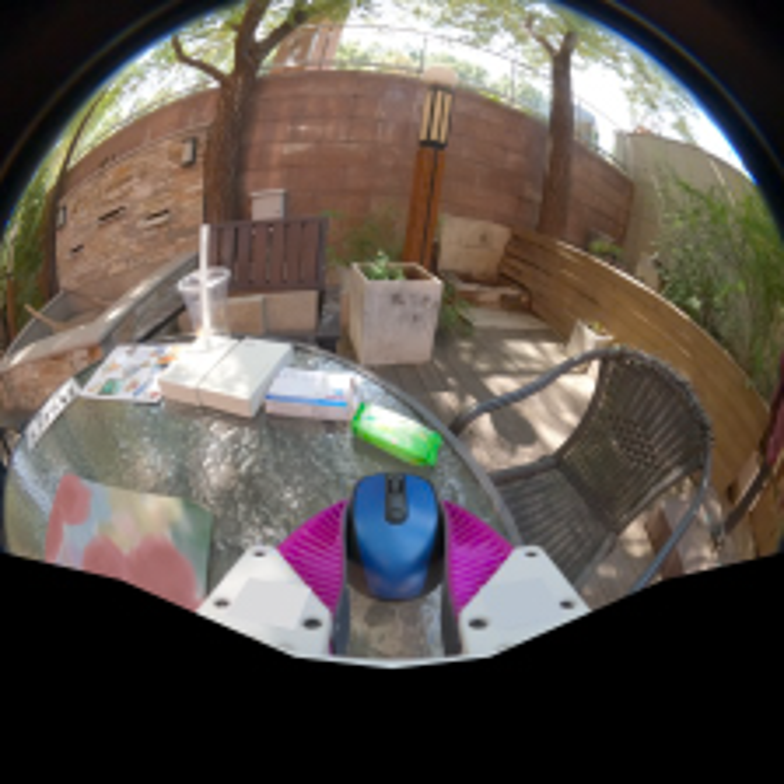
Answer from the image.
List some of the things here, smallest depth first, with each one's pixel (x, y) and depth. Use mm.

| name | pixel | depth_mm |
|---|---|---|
| green plastic package | [376, 425] | 304 |
| white box | [183, 376] | 315 |
| white box | [239, 383] | 320 |
| white box | [295, 393] | 328 |
| clear plastic cup | [215, 278] | 377 |
| gray wicker chair | [642, 432] | 548 |
| wooden bench | [264, 257] | 932 |
| white square planter | [390, 320] | 1588 |
| white square planter | [582, 337] | 1971 |

